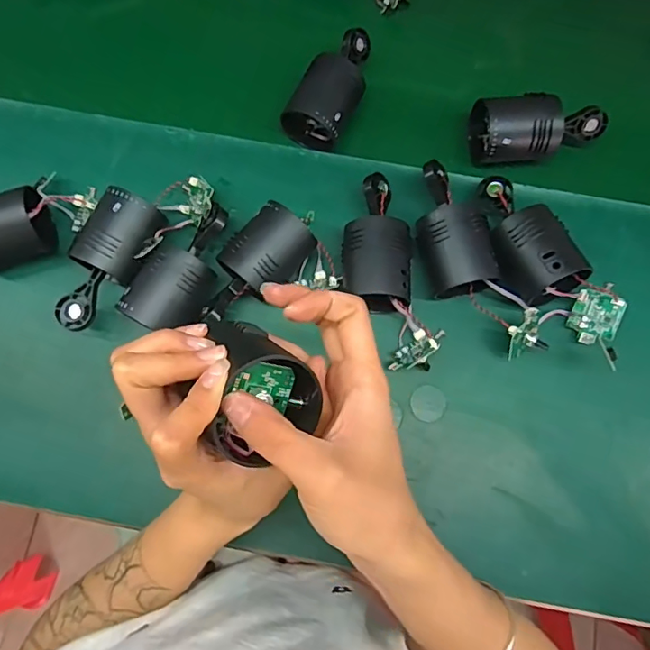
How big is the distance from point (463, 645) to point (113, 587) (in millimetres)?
218

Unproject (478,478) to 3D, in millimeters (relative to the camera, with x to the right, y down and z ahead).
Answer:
(123, 123, 419)

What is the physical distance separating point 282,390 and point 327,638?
0.486 feet

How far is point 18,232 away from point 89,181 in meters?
0.085

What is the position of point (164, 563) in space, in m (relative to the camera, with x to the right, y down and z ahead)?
(-0.097, 0.143, 0.311)

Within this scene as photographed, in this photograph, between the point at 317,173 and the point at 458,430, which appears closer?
the point at 458,430

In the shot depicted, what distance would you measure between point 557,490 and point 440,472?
94mm

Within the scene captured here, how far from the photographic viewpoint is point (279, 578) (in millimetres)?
381

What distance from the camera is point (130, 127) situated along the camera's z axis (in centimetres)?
47.8

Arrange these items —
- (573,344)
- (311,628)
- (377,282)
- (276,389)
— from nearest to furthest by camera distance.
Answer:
(276,389) → (311,628) → (377,282) → (573,344)

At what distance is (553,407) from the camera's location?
1.433ft

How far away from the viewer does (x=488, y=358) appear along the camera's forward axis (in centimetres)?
43.8

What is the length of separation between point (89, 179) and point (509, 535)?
466mm

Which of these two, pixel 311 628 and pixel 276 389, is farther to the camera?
pixel 311 628

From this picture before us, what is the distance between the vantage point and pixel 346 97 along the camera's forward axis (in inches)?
17.74

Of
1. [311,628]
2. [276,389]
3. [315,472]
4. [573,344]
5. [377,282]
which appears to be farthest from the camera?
[573,344]

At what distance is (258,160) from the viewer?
1.551 ft

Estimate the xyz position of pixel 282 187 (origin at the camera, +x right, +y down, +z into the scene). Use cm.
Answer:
(-3.9, -12.6, 46.6)

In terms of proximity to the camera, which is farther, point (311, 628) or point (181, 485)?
point (311, 628)

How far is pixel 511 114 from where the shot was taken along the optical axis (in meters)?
0.442

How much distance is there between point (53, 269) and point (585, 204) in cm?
48.7

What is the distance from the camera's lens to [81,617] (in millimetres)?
342

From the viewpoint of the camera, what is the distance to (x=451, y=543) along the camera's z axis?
1.334 ft
